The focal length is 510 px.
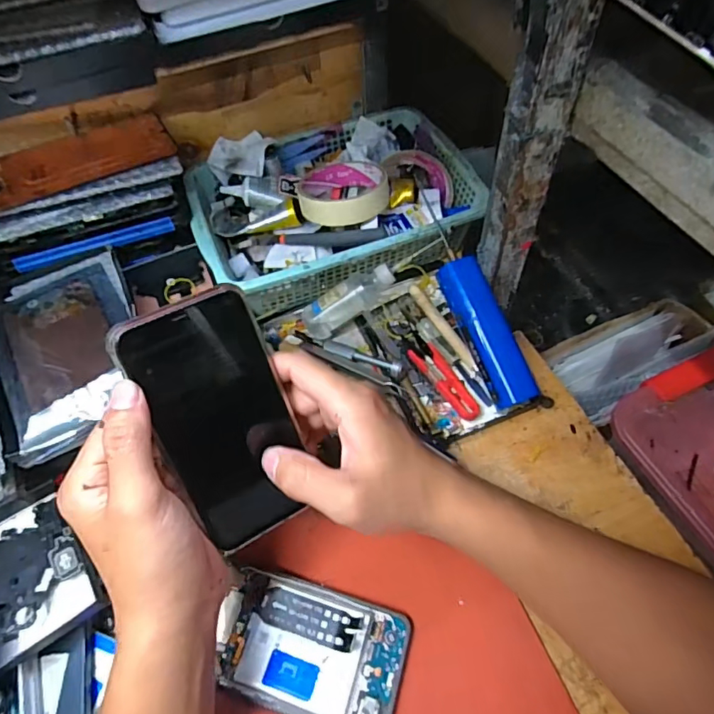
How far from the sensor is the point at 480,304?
1.393 ft

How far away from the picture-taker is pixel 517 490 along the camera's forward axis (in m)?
0.402

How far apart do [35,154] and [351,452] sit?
383mm

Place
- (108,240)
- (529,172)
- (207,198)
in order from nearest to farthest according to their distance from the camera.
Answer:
1. (529,172)
2. (108,240)
3. (207,198)

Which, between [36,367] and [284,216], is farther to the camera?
[284,216]

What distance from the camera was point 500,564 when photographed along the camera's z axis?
0.301 m

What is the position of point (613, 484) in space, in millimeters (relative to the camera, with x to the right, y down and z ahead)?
(199, 99, 397)

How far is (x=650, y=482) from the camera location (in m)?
0.434

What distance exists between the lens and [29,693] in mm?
313

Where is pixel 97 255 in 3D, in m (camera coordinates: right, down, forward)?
(-0.231, -0.090, 0.452)

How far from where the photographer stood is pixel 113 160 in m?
0.434

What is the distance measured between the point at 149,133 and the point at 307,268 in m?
0.186

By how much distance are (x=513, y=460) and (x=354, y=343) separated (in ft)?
0.574

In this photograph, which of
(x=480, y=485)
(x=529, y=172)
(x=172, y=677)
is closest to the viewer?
(x=172, y=677)

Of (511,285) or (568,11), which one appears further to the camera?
(511,285)

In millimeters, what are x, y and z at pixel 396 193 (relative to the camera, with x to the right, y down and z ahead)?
(42, -175, 547)

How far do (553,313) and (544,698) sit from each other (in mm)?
490

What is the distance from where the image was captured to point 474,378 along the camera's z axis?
1.480 feet

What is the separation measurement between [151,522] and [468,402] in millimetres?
276

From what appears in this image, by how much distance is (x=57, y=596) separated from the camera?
33.8 centimetres

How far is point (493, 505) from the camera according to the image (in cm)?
30.5

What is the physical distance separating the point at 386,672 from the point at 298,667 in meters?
0.057

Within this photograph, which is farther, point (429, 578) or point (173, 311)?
point (429, 578)
